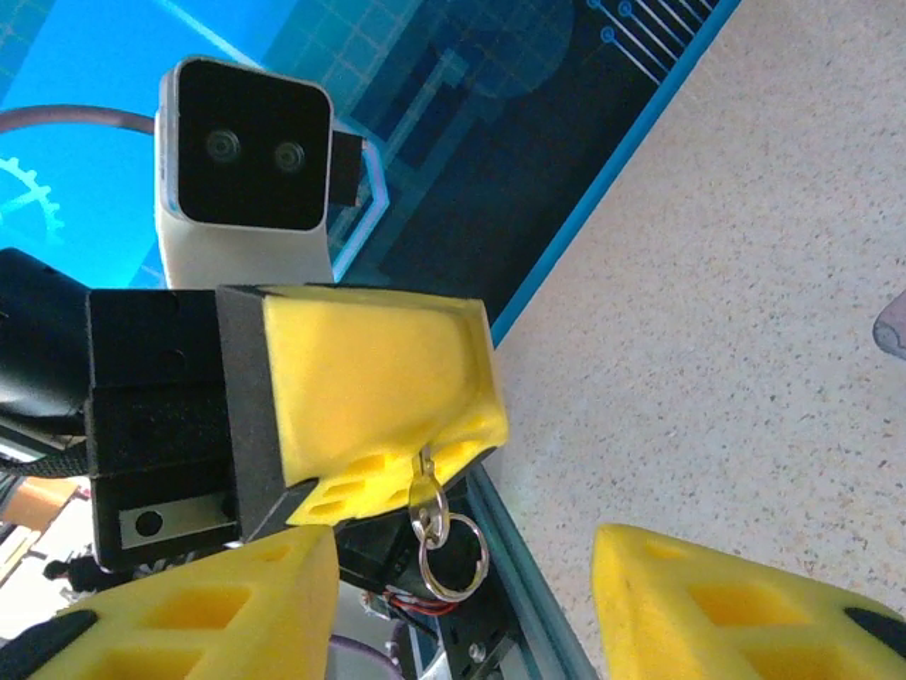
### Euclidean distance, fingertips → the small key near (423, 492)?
1.7 centimeters

